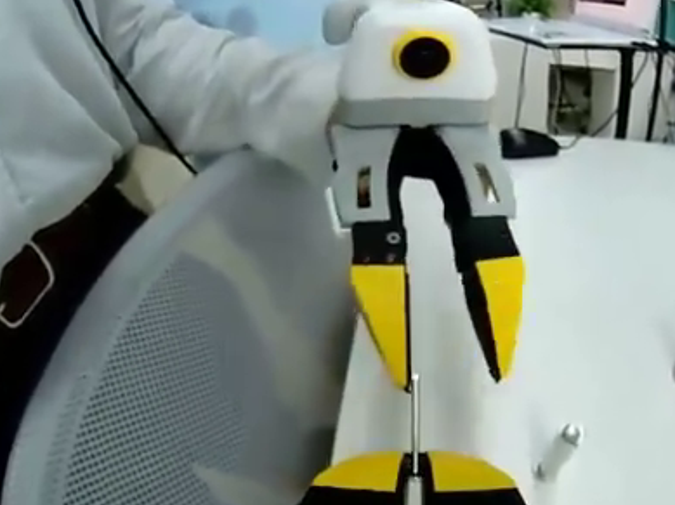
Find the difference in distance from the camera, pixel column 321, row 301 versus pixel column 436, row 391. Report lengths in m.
0.077
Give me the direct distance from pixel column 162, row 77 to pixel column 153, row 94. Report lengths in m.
0.016
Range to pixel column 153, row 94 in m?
0.260
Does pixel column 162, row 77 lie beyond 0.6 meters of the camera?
Nope.
